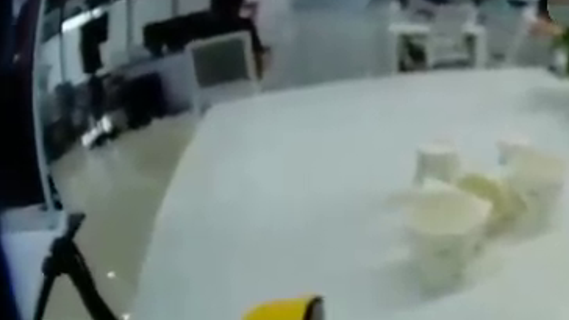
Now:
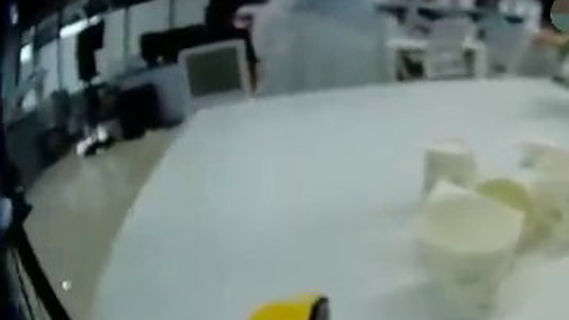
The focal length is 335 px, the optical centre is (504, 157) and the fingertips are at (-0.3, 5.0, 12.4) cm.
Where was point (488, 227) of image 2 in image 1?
[458, 217]
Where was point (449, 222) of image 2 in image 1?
[429, 212]
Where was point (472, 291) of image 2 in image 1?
[447, 263]
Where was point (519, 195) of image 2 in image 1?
[491, 190]
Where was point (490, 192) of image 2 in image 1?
[467, 186]
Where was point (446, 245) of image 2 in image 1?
[425, 230]
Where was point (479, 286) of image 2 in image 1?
[451, 260]
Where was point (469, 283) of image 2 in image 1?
[445, 256]
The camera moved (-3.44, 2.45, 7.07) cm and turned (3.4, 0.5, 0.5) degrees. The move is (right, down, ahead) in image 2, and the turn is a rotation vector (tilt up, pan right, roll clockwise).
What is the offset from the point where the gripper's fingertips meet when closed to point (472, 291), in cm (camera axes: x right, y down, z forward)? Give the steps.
Same point in image 1: (447, 263)
Lens distortion: too large to triangulate
Depth by eye ~ 21.7 cm
Right of the camera ~ -2.2 cm
Down from the camera ~ 9.2 cm
From the fingertips = (right, down, depth) - fingertips = (-2.2, 9.2, 21.7) - (-0.3, 5.0, 12.4) = (-1.9, 4.2, 9.3) cm
Between the fingers? no
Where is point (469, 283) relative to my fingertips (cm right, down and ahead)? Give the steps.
Same point in image 1: (445, 256)
Lens distortion: too large to triangulate
Depth by eye ~ 21.2 cm
Right of the camera ~ -2.3 cm
Down from the camera ~ 8.4 cm
From the fingertips = (right, down, depth) - fingertips = (-2.3, 8.4, 21.2) - (-0.3, 5.0, 12.4) = (-2.0, 3.4, 8.8) cm
Between the fingers? no
